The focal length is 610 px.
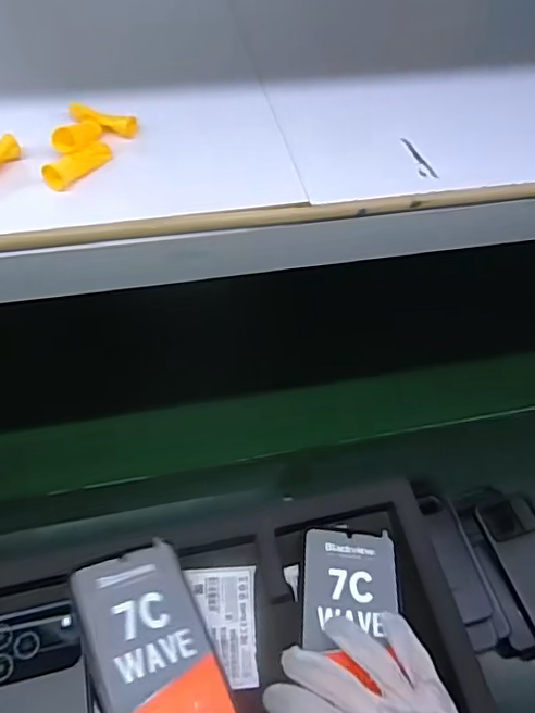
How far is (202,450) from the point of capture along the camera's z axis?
945mm

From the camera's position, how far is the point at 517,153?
66.5cm

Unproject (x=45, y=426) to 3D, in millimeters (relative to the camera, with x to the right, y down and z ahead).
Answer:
(-318, 99, 872)

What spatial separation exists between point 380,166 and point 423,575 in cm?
50.0

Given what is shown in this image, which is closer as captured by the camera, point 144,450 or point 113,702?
point 113,702

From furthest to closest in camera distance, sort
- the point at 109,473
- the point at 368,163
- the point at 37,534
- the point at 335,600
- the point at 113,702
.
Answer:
the point at 109,473, the point at 368,163, the point at 37,534, the point at 335,600, the point at 113,702

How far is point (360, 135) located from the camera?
0.765 metres

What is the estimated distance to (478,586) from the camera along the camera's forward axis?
0.670 metres

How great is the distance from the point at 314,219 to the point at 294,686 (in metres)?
0.338

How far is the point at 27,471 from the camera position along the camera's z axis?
856 millimetres

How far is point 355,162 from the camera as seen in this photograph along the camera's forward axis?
2.518ft

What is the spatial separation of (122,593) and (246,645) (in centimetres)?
10.9

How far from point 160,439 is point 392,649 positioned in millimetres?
573

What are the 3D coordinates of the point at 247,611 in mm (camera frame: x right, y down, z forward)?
(-16, 195, 470)

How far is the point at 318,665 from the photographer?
0.414 meters

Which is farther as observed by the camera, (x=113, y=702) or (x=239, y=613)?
(x=239, y=613)

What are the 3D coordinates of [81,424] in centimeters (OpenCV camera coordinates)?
(-27.3, 9.8, 89.2)

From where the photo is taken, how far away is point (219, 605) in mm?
473

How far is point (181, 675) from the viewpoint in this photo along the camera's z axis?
0.390 metres

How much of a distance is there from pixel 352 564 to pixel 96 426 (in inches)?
21.19

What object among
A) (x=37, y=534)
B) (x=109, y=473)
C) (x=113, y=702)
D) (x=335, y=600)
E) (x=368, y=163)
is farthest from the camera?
(x=109, y=473)

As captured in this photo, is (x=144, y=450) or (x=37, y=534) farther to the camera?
(x=144, y=450)

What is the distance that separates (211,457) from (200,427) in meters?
0.049
